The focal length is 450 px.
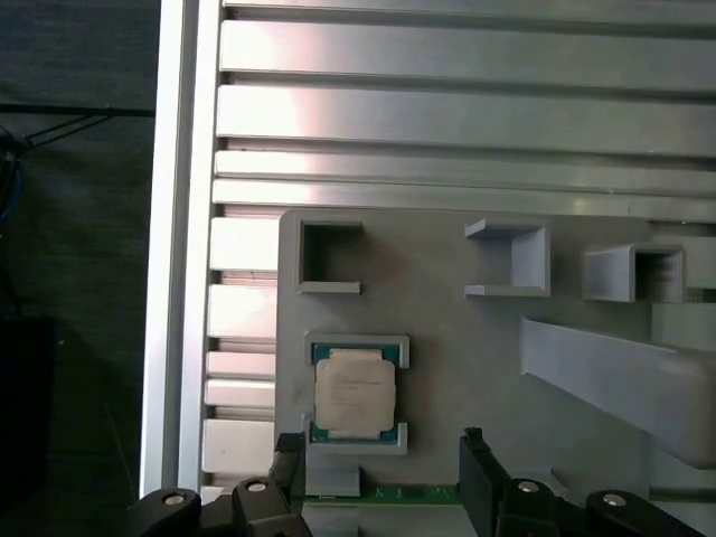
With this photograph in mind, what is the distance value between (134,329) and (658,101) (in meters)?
1.145

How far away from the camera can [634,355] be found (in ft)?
0.494

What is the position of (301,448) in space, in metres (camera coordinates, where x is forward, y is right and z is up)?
(0.136, -0.017, -0.054)

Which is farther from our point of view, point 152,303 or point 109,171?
point 109,171

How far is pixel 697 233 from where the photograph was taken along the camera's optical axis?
0.265 meters

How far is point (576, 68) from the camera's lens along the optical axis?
0.265 m

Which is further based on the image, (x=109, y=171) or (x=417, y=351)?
(x=109, y=171)

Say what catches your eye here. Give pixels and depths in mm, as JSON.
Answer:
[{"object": "cpu", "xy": [355, 392], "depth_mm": 240}]

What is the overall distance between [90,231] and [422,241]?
44.27 inches

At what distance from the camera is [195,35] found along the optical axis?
10.54 inches

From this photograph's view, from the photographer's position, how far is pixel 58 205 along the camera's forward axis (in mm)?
1124

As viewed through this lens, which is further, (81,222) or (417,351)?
(81,222)

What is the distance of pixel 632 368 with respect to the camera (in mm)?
153

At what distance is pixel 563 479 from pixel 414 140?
217mm

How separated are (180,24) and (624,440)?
1.183 ft

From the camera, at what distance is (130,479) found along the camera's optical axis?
1097 millimetres

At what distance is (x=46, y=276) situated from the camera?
111.4cm

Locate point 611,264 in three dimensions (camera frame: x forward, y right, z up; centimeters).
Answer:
(23.1, 13.4, 0.4)
